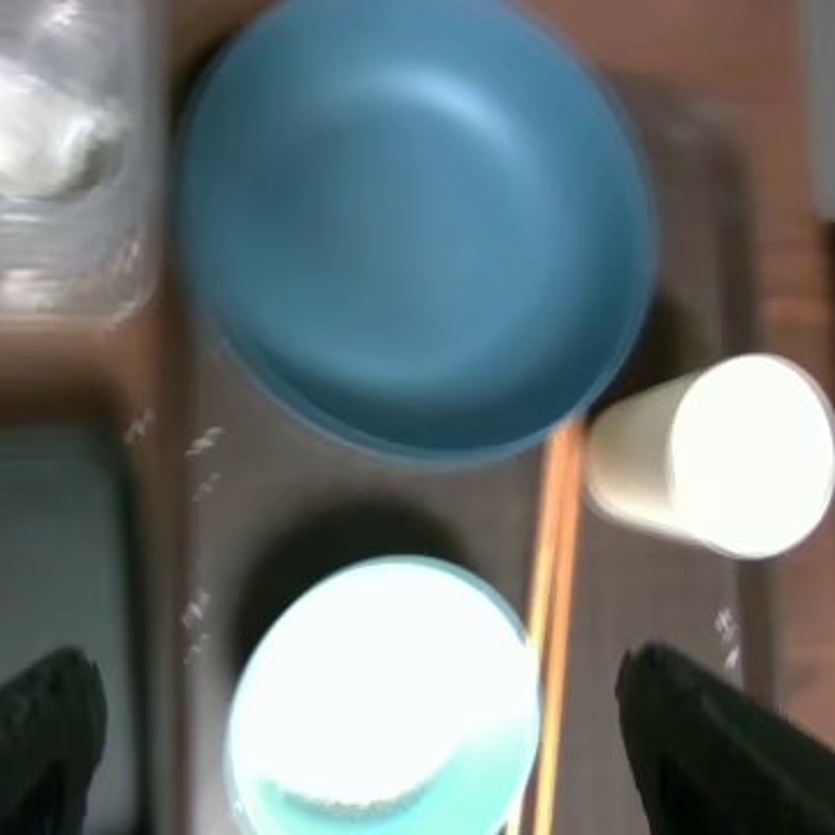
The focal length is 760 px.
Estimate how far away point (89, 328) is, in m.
0.308
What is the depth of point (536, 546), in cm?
35.3
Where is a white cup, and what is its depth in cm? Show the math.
Pixel: (713, 451)
Edges: (712, 367), (712, 548)
Size in pixels = 548 - 367 = 181 px
True size ≈ 6.9 cm
Depth = focal length * true size / size in pixels = 760 * 6.9 / 181 = 29.0 cm
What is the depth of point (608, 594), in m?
0.362
